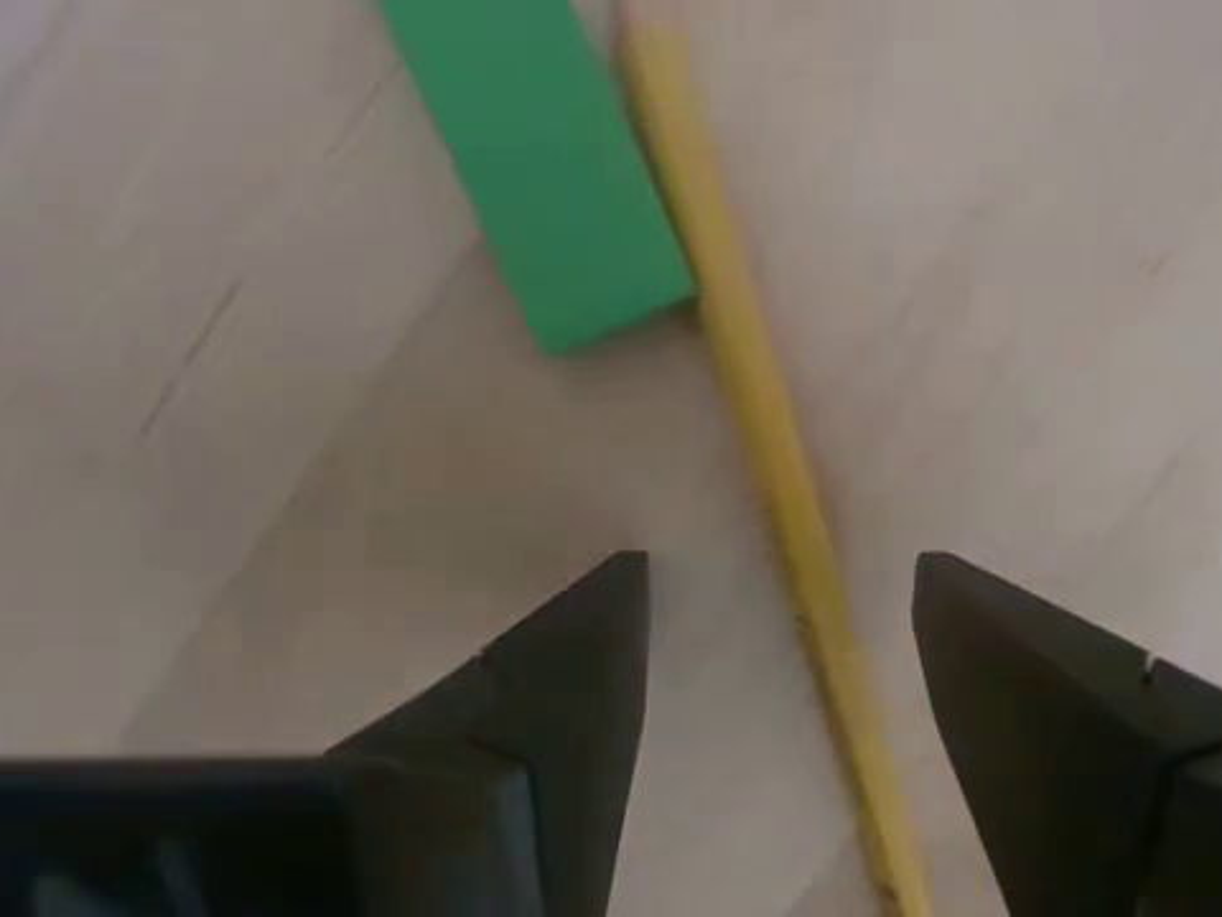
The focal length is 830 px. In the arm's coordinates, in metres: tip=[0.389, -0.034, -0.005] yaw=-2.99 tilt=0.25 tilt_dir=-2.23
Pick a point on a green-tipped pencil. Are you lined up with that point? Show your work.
Green-tipped pencil: pixel (767, 436)
Spot straight below the gripper: (763, 586)
Offset right in the image ≈ -0.001 m
Offset up in the image ≈ 0.020 m
Image right, in the arm's axes = (cos(yaw), sin(yaw)) = (cos(-2.99), sin(-2.99)) = (-0.989, -0.151)
Image up, in the arm's axes = (-sin(yaw), cos(yaw)) = (0.151, -0.989)
Move = offset right × image right + offset up × image up = -0.001 × (-0.989, -0.151) + 0.020 × (0.151, -0.989) = (0.004, -0.020) m
Target = tip + move = (0.389, -0.034) + (0.004, -0.020) = (0.393, -0.054) m
Length of the move = √(0.004² + (-0.020)²) = 0.02040 m
Lined up (within 0.02 m)? 0.02040 ≥ 0.02, so no
